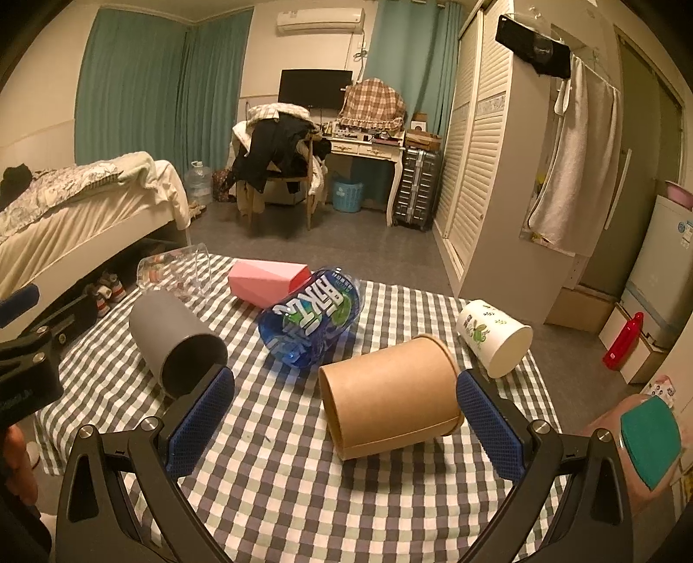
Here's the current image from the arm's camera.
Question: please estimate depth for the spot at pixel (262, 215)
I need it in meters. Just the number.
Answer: 2.16

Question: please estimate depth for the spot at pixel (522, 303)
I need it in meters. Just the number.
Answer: 1.23

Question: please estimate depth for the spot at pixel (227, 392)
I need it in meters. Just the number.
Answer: 0.09

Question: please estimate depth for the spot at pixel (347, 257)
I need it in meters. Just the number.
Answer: 1.69

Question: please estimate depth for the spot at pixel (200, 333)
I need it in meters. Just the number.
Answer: 0.18

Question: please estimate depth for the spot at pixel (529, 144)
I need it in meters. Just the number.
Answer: 0.83

